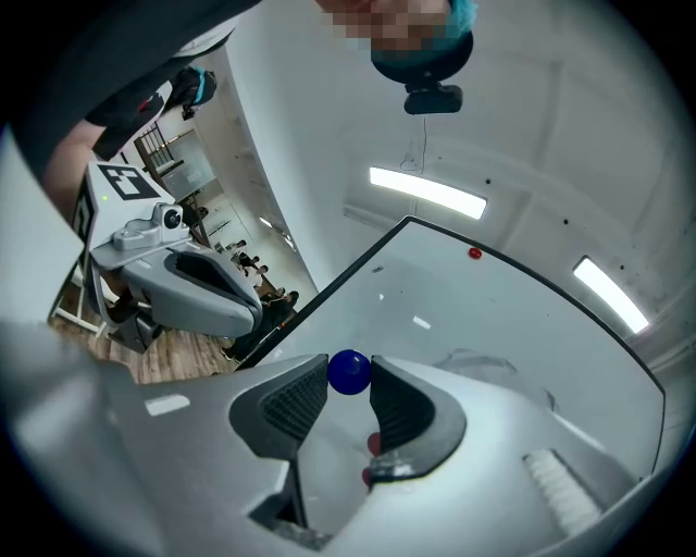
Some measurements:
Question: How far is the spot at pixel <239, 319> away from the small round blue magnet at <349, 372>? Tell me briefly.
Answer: Looks like 0.085 metres.

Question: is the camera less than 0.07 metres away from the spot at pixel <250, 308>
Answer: No.

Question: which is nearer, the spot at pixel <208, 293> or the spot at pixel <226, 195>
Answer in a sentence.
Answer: The spot at pixel <208, 293> is nearer.

